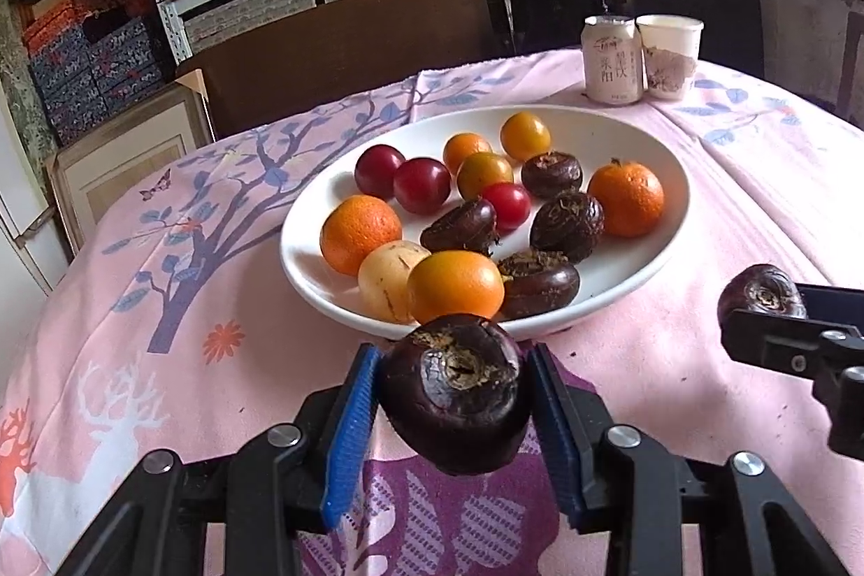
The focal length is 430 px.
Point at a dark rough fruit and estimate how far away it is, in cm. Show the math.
Position in the image: (448, 384)
Opposite edges: (384, 409), (518, 384)
Size in the image = √((518 - 384)² + (409 - 384)²) = 136 px
Actual size ≈ 3.5 cm
Distance = focal length × actual size / size in the image = 430 × 3.5 / 136 = 11.1 cm
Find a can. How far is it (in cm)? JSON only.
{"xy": [611, 46], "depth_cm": 37.0}
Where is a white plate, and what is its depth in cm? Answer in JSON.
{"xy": [618, 267], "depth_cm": 21.2}
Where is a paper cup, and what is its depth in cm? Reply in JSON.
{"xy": [669, 40], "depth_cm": 35.3}
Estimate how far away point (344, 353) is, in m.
0.212
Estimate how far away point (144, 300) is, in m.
0.283
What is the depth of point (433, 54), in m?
1.081
